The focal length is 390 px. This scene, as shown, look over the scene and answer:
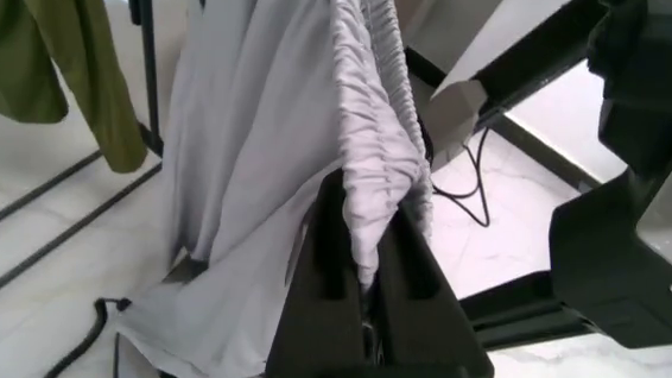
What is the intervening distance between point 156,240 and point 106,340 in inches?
10.26

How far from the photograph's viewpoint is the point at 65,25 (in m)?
0.45

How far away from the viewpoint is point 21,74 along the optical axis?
0.51m

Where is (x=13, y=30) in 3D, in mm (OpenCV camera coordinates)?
(-409, -202, 468)

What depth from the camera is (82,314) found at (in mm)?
857

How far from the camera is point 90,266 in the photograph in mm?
914

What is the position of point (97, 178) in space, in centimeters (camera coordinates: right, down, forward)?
(-65.9, -2.8, 103.5)

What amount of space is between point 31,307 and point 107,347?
0.634 ft

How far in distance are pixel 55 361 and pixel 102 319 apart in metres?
0.12

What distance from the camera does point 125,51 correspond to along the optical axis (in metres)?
1.30

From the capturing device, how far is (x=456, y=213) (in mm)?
1406

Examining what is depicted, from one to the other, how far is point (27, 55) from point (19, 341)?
0.64m

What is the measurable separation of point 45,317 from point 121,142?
526mm

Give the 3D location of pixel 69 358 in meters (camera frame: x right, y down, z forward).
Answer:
(-0.580, 0.368, 0.806)

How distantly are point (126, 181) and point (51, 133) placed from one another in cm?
25.9

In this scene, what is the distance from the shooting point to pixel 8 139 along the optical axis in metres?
1.01

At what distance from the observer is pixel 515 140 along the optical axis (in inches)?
67.80

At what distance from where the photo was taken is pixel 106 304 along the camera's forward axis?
2.871 feet
